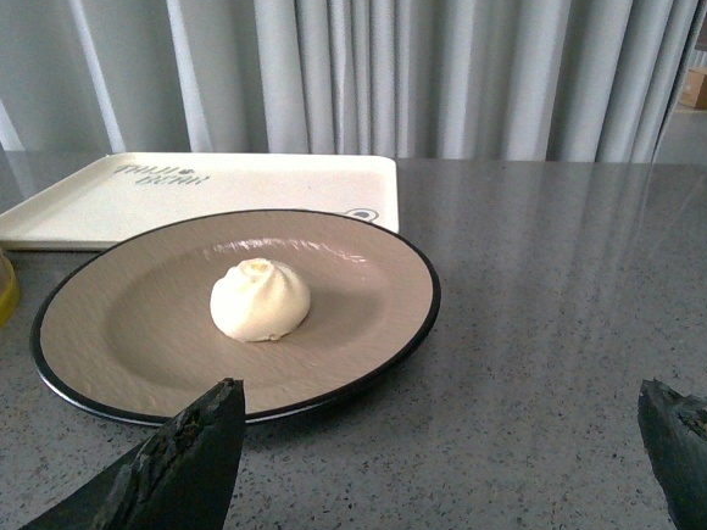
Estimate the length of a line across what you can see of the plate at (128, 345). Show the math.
Actual size ≈ 21.2 cm
Edges: (35, 318), (436, 313)
Size in pixels = √((436 − 35)² + (318 − 313)²) = 401 px
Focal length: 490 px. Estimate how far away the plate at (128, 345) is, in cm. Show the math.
Distance from the camera = focal length × actual size / size in pixels = 490 × 21.2 / 401 = 25.9 cm
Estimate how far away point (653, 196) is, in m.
0.586
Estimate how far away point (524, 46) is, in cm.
64.4
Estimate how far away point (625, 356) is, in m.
0.315
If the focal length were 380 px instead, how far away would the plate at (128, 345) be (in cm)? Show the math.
Distance from the camera = focal length × actual size / size in pixels = 380 × 21.2 / 401 = 20.1 cm
